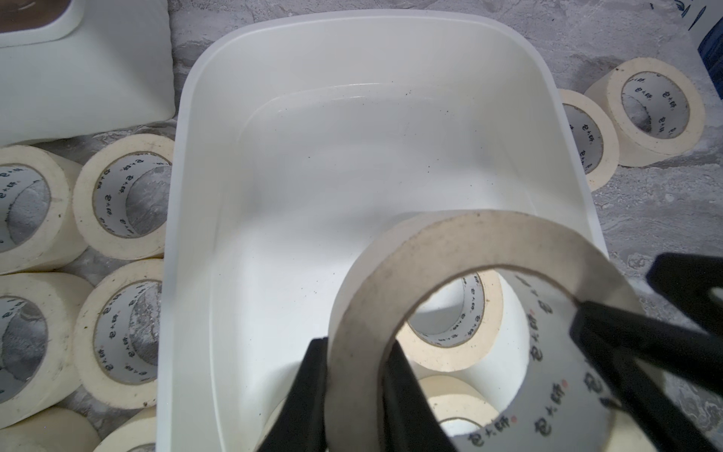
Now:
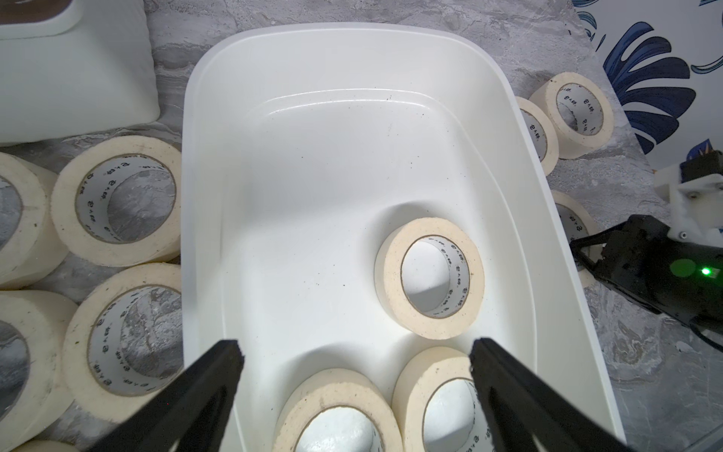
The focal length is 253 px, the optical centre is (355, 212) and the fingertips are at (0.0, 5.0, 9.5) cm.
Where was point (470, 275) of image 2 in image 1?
[485, 301]
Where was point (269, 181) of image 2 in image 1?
[273, 181]
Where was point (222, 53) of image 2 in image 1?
[221, 50]
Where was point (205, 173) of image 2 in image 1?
[200, 173]
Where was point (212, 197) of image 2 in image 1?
[207, 197]
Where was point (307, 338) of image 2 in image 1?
[299, 348]
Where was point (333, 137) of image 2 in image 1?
[343, 136]
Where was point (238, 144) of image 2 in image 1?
[246, 143]
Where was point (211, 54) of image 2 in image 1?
[209, 52]
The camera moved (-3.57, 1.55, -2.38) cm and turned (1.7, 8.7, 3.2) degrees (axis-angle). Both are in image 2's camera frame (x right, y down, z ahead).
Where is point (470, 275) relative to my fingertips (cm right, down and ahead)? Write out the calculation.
Same point in image 1: (485, 301)
Lens distortion: small
Without the rotation = (485, 301) rotated by (-1.7, -8.7, -3.2) degrees = (445, 298)
Shift in x = 445 - 470 = -25 px
Pixels from centre = 445 - 355 = 90 px
Depth = (focal length · move right - pixels from centre · move ahead) / shift = (253 · (-3.57) - 90 · (-2.38)) / (-25) = (-903.21 - (-214.2)) / (-25) = -689.01 / (-25) = 27.6 cm
Right of the camera ≈ 12.5 cm
Down from the camera ≈ 6.5 cm
From the fingertips = (right, down, depth) - fingertips = (12.5, 6.5, 27.6) - (0.0, 5.0, 9.5) = (12.5, 1.5, 18.1) cm
Between the fingers? no
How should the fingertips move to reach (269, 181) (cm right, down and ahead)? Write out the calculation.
Same point in image 1: (273, 181)
Lens distortion: small
Without the rotation = (273, 181) rotated by (-1.7, -8.7, -3.2) degrees = (227, 193)
Shift in x = 227 - 269 = -42 px
Pixels from centre = 227 - 355 = -128 px
Depth = (focal length · move right - pixels from centre · move ahead) / shift = (253 · (-3.57) - (-128) · (-2.38)) / (-42) = (-903.21 - 304.64) / (-42) = -1207.85 / (-42) = 28.8 cm
Right of the camera ≈ -9.8 cm
Down from the camera ≈ -3.2 cm
From the fingertips = (right, down, depth) - fingertips = (-9.8, -3.2, 28.8) - (0.0, 5.0, 9.5) = (-9.8, -8.2, 19.3) cm
Between the fingers? no
